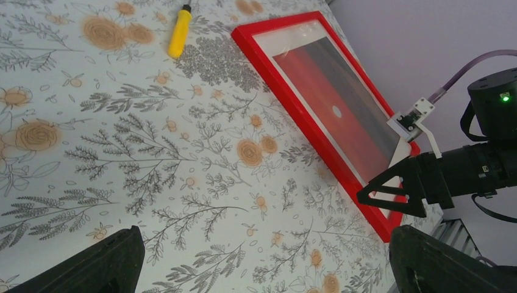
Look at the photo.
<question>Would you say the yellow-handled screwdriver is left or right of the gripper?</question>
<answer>left</answer>
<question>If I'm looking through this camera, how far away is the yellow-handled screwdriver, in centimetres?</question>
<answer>34.7</answer>
